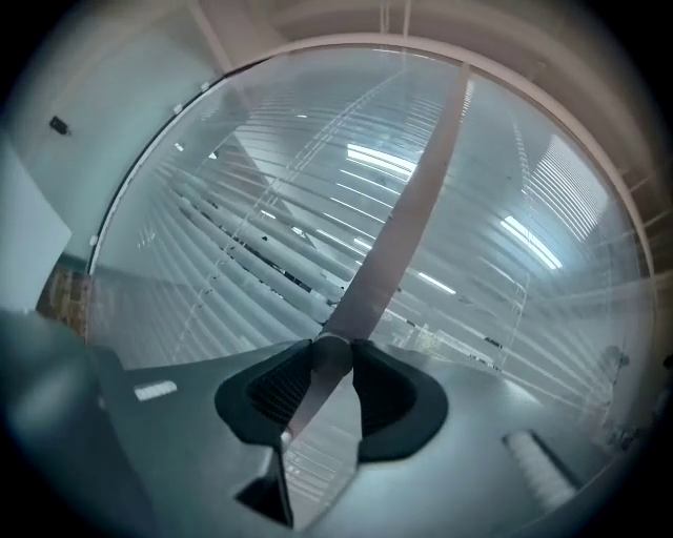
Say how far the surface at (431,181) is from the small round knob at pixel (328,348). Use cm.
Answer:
16.9 cm
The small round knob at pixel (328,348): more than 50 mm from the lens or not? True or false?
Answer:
true
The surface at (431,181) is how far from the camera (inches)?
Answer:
5.0 in
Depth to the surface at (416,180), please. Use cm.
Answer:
12.7 cm
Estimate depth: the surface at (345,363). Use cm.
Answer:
10.0 cm
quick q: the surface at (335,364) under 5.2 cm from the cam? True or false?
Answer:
false
